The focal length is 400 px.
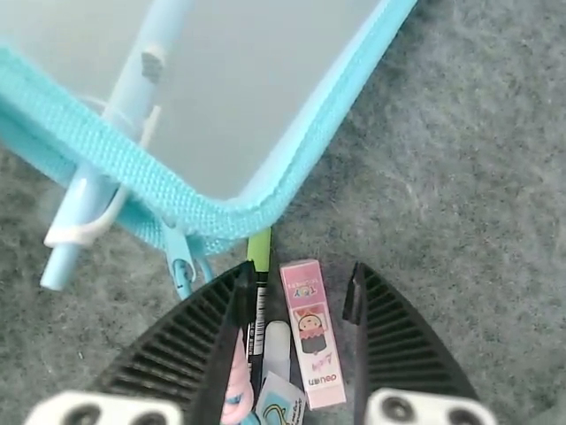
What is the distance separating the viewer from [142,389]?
0.08 meters

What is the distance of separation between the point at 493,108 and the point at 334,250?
102 mm

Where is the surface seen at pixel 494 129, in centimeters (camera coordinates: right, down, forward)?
(9.7, -4.0, 19.1)

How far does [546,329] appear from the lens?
185mm

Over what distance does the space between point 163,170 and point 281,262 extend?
0.09m

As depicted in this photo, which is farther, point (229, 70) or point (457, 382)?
point (229, 70)

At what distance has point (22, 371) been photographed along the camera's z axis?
17.0cm

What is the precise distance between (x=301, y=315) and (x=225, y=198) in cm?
6.2

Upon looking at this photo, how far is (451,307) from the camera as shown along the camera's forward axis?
0.18 meters

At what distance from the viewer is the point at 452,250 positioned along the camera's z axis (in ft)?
0.61

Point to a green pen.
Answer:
[258, 253]

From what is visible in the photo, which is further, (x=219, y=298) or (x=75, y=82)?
(x=75, y=82)

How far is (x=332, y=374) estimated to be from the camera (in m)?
0.16

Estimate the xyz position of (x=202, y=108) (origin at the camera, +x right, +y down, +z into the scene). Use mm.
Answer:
(-41, -48, 183)

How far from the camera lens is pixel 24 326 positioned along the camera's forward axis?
0.17 metres

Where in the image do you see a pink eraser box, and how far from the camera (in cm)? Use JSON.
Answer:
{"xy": [312, 334], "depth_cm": 16.3}

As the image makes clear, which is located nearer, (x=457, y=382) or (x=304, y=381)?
(x=457, y=382)

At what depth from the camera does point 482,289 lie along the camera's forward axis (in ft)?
0.61

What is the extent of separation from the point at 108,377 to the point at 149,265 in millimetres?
97
